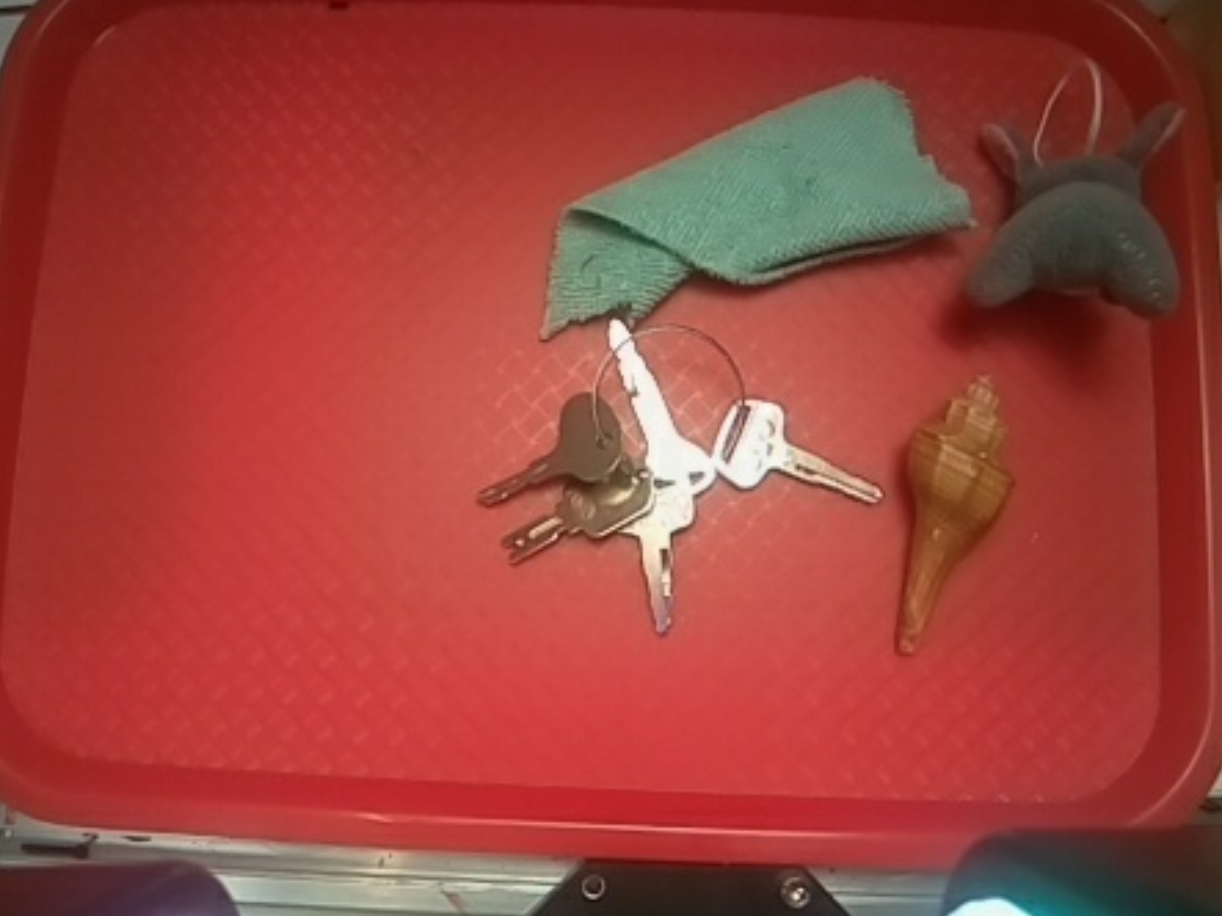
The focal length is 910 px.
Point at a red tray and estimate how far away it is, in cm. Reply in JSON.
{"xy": [230, 406], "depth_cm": 29.4}
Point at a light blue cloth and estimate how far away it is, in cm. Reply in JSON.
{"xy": [768, 200], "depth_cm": 29.3}
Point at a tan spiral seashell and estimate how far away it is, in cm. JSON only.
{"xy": [944, 506], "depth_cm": 27.6}
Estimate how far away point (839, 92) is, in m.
0.297
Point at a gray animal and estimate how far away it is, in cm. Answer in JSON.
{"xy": [1074, 233], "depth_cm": 25.8}
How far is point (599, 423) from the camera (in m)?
0.290
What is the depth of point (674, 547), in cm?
28.9
